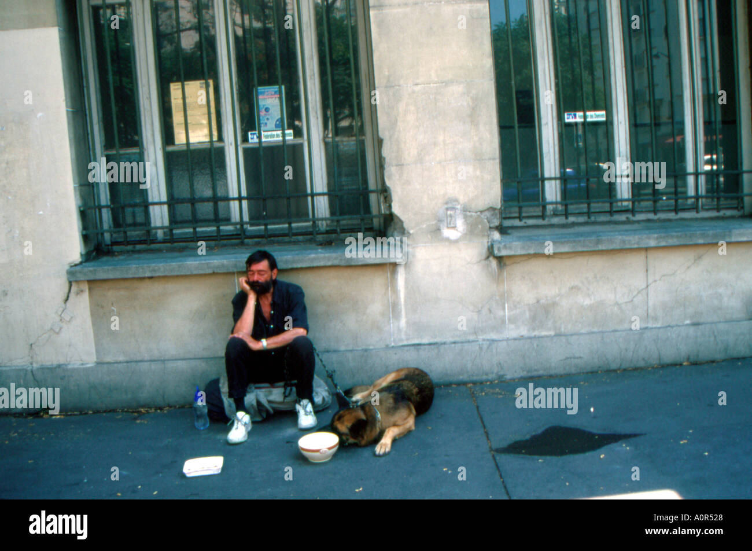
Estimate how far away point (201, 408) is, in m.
4.930
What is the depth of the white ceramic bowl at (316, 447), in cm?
408.6
